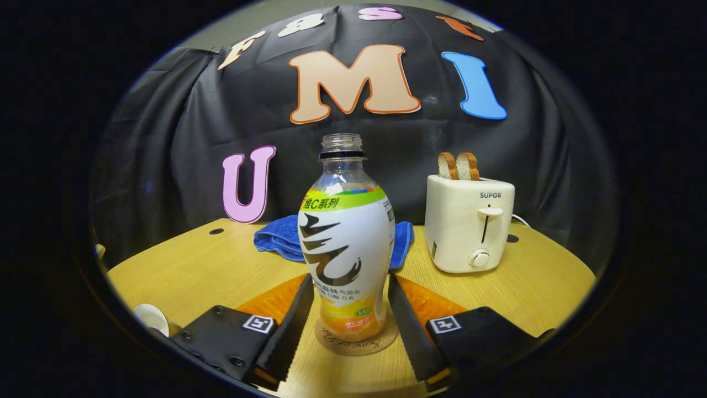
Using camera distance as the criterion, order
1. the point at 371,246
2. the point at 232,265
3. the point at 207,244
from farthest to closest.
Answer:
1. the point at 207,244
2. the point at 232,265
3. the point at 371,246

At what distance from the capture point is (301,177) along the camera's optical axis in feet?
1.725

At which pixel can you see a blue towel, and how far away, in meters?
(276, 235), 0.384 meters

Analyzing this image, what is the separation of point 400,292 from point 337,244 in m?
0.068

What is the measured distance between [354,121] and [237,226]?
0.572m

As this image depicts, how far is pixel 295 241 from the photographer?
0.370 m

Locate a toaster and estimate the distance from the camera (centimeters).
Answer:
(469,224), 22.0 centimeters

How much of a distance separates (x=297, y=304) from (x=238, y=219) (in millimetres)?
644

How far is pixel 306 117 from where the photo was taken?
463 mm

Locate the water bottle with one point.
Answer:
(345, 243)

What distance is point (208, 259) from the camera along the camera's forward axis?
31.5cm

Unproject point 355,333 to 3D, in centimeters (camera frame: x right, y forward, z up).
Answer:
(0.1, 12.1, -13.4)

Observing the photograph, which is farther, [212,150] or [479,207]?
[212,150]

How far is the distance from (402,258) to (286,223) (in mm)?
305

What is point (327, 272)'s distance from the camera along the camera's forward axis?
0.098 meters

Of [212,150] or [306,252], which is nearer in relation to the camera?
[306,252]

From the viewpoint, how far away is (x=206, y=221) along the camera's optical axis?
626 millimetres

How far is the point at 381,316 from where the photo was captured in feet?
0.442

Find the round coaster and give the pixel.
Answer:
[352,347]

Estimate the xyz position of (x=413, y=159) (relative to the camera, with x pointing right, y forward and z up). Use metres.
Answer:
(0.160, 0.458, 0.136)

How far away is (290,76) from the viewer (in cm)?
42.3
